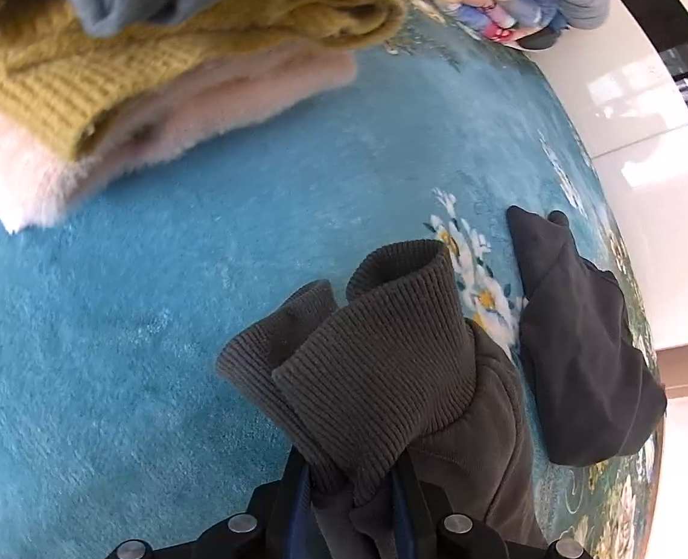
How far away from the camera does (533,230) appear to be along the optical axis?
0.400 metres

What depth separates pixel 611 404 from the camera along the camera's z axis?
1.072ft

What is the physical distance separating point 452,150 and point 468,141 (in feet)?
0.192

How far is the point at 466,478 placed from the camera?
10.8 centimetres

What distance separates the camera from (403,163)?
0.326 meters

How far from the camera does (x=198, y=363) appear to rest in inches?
6.41

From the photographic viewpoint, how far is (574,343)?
0.333 metres

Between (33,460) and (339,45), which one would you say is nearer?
(33,460)

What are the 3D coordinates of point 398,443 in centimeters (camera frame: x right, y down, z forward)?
(1.5, 4.5, 9.6)

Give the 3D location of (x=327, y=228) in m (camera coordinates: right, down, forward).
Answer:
(-0.011, -0.034, 0.243)

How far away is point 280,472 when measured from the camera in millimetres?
167

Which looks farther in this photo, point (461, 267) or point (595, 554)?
point (595, 554)

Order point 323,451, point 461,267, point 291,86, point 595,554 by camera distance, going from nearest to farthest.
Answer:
point 323,451
point 291,86
point 461,267
point 595,554

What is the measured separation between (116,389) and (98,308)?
0.038 m

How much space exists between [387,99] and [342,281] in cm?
22.7

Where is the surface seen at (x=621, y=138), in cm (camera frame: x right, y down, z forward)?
(118.8, -69.4, 121.0)

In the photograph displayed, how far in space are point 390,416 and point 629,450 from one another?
1.659ft

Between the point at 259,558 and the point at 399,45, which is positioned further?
the point at 399,45

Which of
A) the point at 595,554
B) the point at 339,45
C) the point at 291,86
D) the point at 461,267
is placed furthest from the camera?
the point at 595,554

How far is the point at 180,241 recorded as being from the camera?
0.177 m

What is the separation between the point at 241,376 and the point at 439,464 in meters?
0.068

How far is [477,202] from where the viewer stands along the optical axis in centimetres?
39.3

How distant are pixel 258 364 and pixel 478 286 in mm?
281
